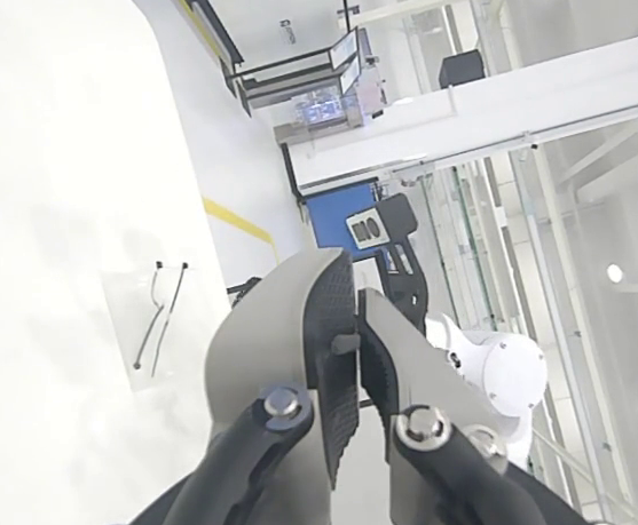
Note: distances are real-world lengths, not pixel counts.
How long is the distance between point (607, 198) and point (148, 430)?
14.087 ft

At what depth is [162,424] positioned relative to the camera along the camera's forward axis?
44.5 centimetres

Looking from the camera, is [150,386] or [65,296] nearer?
[65,296]

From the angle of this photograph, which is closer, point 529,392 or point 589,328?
point 529,392

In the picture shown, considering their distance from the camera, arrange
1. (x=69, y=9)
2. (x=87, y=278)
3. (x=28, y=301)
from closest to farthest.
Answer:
(x=28, y=301), (x=87, y=278), (x=69, y=9)

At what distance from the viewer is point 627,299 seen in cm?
390.5

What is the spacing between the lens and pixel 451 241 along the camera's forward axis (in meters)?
5.05

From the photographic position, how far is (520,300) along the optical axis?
491.3cm

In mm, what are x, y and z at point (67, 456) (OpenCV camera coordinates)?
(-154, 119, 322)

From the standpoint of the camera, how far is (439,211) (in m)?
5.06

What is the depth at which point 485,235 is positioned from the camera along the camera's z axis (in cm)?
497.5

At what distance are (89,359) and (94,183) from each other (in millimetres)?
156

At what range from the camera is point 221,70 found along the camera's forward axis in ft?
10.49

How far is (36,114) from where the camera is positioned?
392 millimetres

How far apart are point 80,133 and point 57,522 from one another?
300 mm

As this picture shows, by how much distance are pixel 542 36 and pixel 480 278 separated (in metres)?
2.15

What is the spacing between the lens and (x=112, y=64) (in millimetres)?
541

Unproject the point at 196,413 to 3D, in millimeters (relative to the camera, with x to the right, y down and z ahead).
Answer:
(-120, 150, 516)

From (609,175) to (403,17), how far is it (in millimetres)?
2297

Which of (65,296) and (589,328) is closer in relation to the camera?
(65,296)

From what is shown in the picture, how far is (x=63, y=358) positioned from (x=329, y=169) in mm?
3536

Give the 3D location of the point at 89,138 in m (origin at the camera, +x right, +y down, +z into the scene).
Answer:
(-0.194, -0.104, 0.461)

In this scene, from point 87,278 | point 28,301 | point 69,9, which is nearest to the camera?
point 28,301
